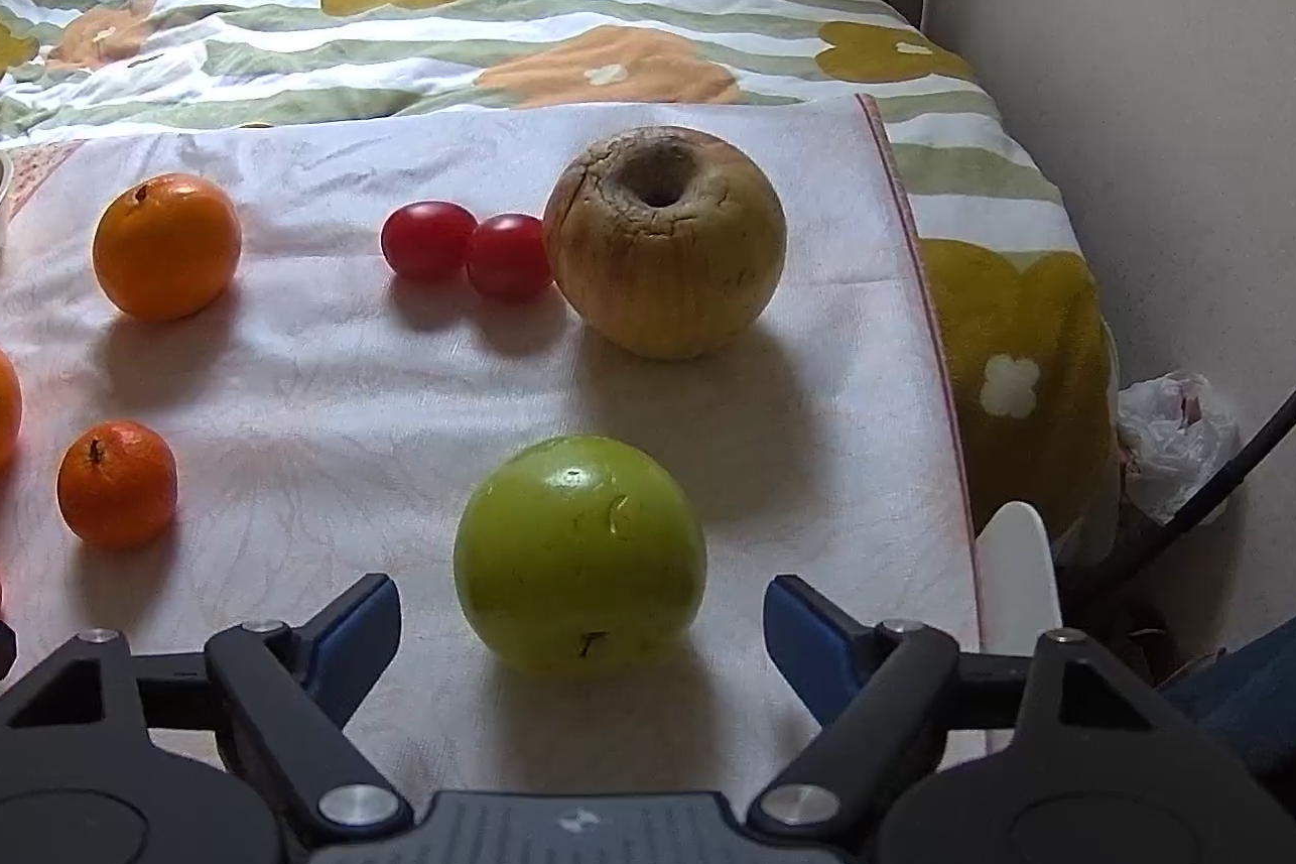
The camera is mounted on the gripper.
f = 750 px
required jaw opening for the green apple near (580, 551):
44 mm
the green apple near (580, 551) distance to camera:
118 mm
